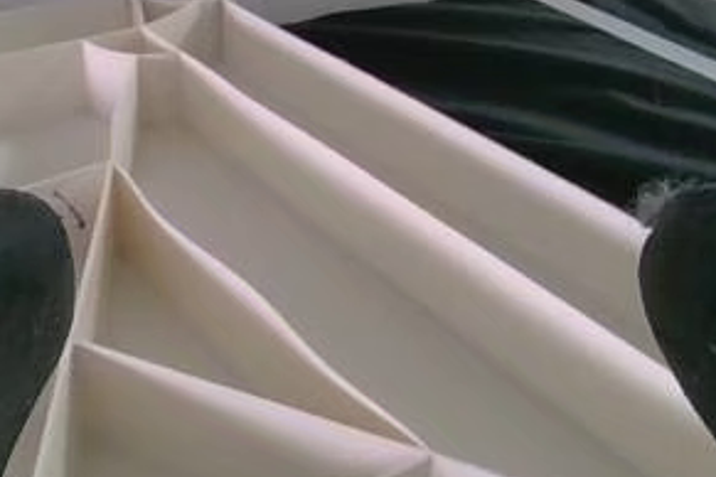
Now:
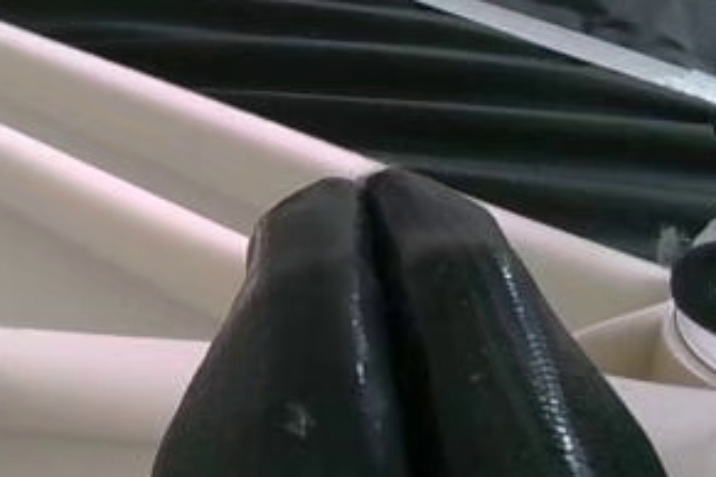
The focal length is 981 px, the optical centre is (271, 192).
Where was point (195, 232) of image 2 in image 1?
[672, 394]
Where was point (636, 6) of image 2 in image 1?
out of view
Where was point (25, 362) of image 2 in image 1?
out of view
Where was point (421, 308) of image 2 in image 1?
on the gripper
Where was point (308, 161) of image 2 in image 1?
out of view
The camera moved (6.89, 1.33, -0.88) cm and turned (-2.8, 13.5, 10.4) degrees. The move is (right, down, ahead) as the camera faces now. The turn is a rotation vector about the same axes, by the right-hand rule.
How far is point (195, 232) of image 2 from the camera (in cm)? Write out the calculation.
Match in image 1: (672, 394)
Lens distortion: small
Without the rotation = (672, 394) rotated by (2.8, -13.5, -10.4) degrees = (444, 283)
Disparity in x = 444 − 195 = 249 px
Pixels from centre = 444 − 271 = 173 px
Depth = (focal length × move right − pixels from centre × move ahead) ÷ disparity = (981 × 6.89 − 173 × (-0.88)) ÷ 249 = (6759.09 − (-152.24)) ÷ 249 = 6911.33 ÷ 249 = 27.8 cm
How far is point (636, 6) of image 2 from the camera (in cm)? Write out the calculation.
Match in image 1: out of view, so can't triangulate
Depth by eye ≈ 47.3 cm
